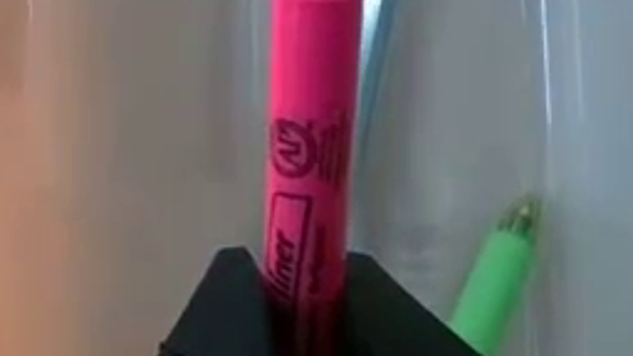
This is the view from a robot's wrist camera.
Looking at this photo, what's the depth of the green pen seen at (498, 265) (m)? 0.168 meters.
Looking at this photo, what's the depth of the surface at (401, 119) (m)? 0.176 meters.
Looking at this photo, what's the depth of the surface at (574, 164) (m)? 0.180 meters.
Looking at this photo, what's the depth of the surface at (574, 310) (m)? 0.179 meters.
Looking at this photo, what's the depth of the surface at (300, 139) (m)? 0.084 meters.
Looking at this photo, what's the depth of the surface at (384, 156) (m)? 0.176 meters.
